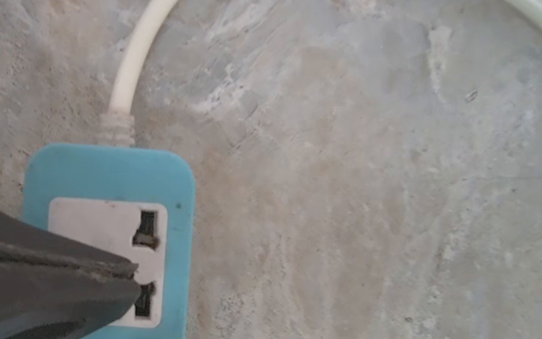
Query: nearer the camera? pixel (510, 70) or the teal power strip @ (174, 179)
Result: Between pixel (510, 70) and the teal power strip @ (174, 179), the lens is nearest to the teal power strip @ (174, 179).
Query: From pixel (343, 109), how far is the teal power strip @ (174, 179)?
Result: The estimated distance from the teal power strip @ (174, 179) to pixel (343, 109) is 80mm.
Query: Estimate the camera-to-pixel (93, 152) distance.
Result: In camera coordinates, pixel (93, 152) has a depth of 110mm.
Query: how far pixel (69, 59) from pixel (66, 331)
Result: The vector from pixel (69, 59) to pixel (66, 331) has a length of 91mm.
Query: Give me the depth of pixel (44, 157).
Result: In camera coordinates, pixel (44, 157) has a depth of 105mm.
